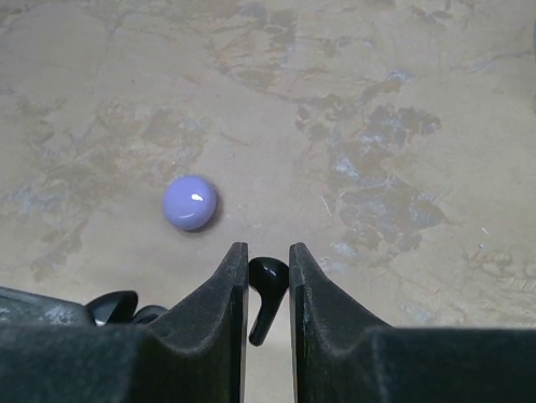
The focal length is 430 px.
> depth check: the small black comma-shaped earbud at (264, 280) vs the lavender round puck at (190, 203), which is farther
The lavender round puck is the farther one.
> Width of the lavender round puck at (190, 203) please. I need it in millimetres.
Just about 49 mm.
> what is distance between the small black comma-shaped earbud at (264, 280) and the lavender round puck at (190, 203)
I need it in millimetres.
Close to 233 mm.
